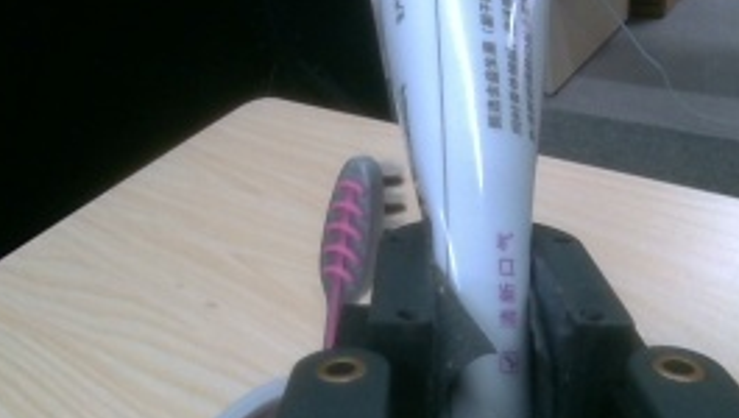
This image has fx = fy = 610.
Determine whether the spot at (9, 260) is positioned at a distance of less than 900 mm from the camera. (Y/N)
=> Y
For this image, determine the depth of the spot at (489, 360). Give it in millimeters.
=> 84 mm
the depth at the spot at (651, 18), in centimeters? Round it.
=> 186 cm
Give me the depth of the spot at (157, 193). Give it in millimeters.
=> 465 mm
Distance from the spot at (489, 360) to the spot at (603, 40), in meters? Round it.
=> 1.87 m
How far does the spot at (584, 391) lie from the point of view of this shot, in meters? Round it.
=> 0.07 m
